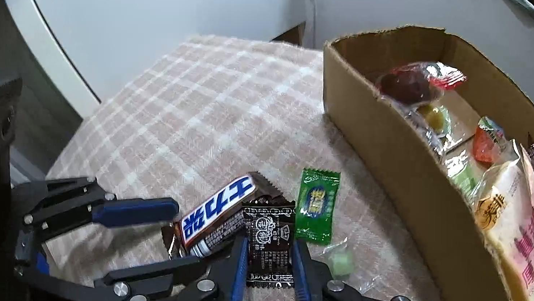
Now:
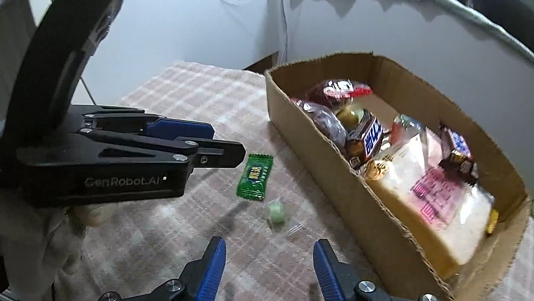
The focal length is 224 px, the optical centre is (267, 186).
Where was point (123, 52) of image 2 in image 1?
[124, 31]
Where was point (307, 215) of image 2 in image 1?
[387, 267]
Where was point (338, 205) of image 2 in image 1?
[430, 257]
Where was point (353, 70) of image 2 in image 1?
[425, 50]
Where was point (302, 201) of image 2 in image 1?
[381, 245]
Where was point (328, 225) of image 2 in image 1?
[413, 278]
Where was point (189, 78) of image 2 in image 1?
[207, 54]
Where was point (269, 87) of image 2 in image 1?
[330, 65]
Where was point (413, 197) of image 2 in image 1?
[515, 250]
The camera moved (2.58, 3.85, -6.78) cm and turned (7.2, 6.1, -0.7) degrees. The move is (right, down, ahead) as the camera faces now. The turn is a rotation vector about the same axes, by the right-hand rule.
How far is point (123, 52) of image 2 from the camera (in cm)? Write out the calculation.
Match in image 1: (124, 31)
Lens distortion: too large to triangulate
Depth ≈ 31.5 cm
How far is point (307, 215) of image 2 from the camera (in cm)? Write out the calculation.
Match in image 1: (387, 267)
Lens distortion: too large to triangulate
Depth ≈ 18.0 cm
